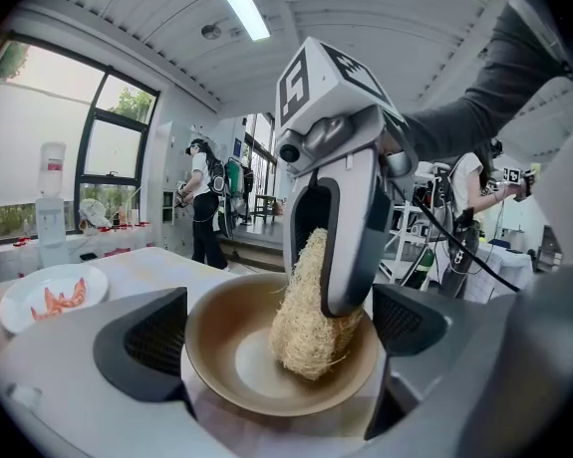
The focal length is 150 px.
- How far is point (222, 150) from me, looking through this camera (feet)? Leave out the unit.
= 9
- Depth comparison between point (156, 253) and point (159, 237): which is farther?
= point (159, 237)
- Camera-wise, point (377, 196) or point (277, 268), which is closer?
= point (377, 196)
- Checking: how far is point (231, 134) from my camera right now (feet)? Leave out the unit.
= 10
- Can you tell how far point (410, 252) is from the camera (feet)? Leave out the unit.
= 7
